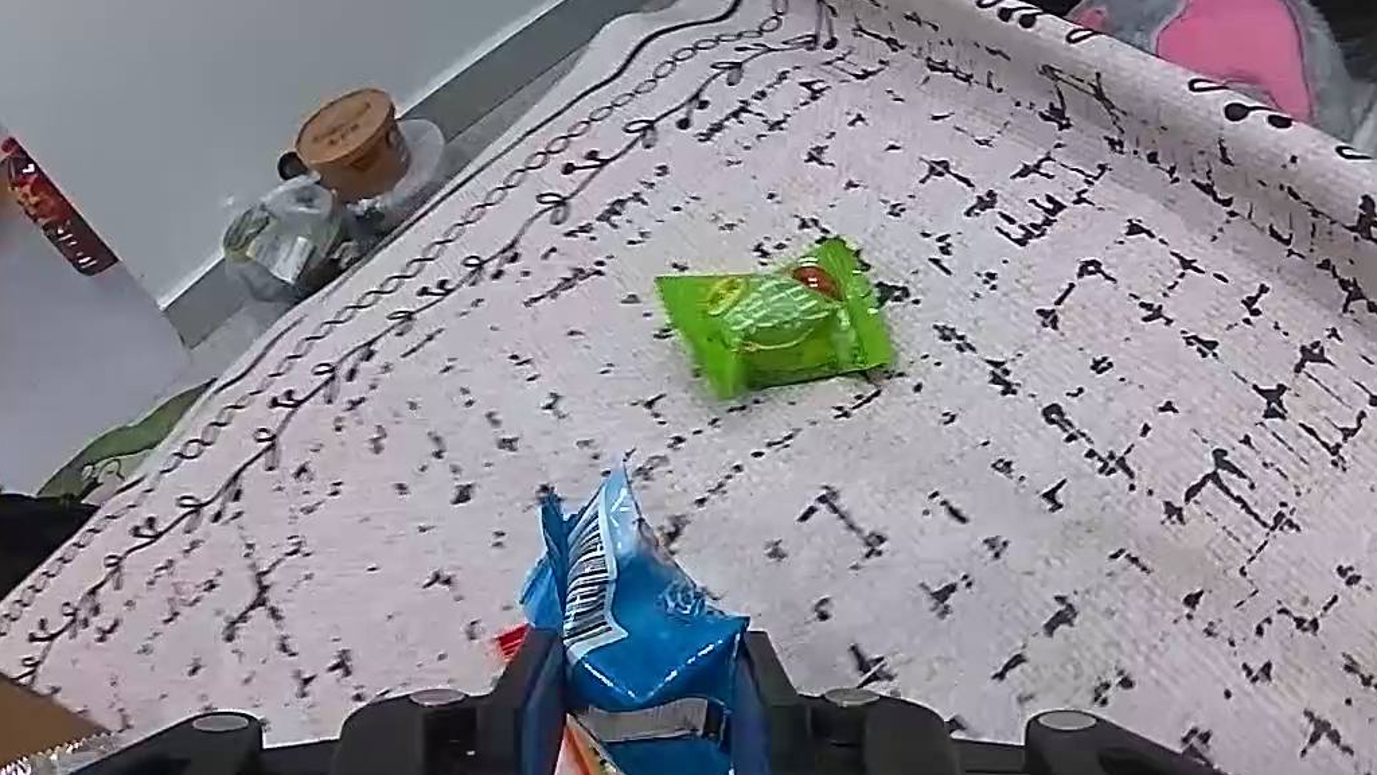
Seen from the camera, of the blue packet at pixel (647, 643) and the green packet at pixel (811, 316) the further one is the green packet.
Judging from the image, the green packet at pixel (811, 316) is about 2.2 in long.
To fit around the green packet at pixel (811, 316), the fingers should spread 1.2 in.
